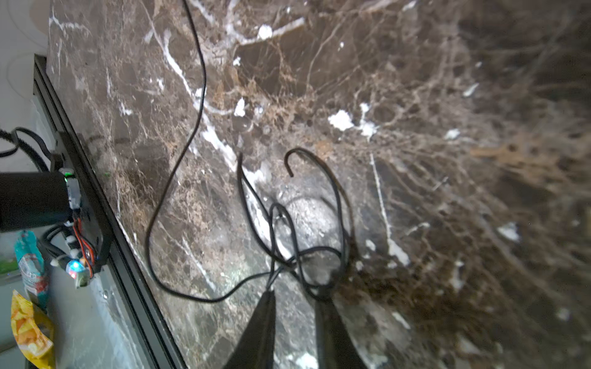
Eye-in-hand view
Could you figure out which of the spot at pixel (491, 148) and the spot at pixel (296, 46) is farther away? spot at pixel (296, 46)
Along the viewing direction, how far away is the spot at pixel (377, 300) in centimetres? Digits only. 8.8
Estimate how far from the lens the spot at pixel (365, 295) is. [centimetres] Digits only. 9.0
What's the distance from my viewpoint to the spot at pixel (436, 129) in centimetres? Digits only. 7.4
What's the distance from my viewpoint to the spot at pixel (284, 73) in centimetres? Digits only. 10.5
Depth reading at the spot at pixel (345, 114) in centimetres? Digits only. 9.0
